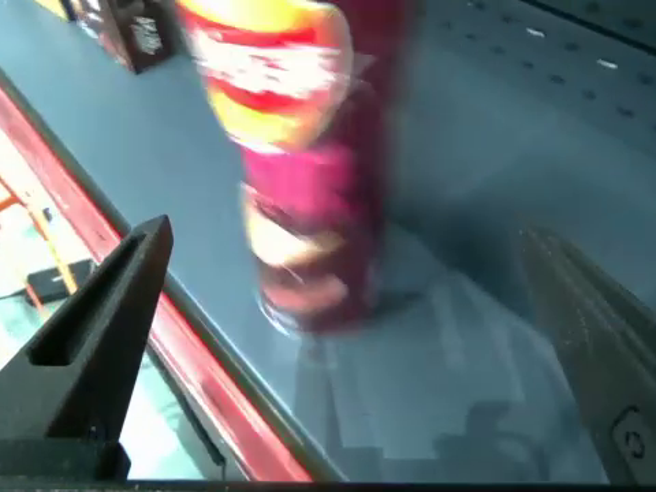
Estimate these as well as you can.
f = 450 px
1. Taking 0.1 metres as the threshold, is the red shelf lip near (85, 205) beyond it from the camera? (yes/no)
yes
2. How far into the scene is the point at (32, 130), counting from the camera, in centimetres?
The point at (32, 130) appears at a camera distance of 36.8 centimetres.
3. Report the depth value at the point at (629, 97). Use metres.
The camera sees the point at (629, 97) at a depth of 0.314 metres.
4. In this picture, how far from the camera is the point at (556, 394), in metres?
From the viewpoint of this photo, the point at (556, 394) is 0.229 metres away.
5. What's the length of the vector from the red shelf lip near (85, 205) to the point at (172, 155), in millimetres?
The distance separating the red shelf lip near (85, 205) and the point at (172, 155) is roughly 74 millimetres.
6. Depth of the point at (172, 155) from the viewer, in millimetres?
From the viewpoint of this photo, the point at (172, 155) is 339 millimetres away.
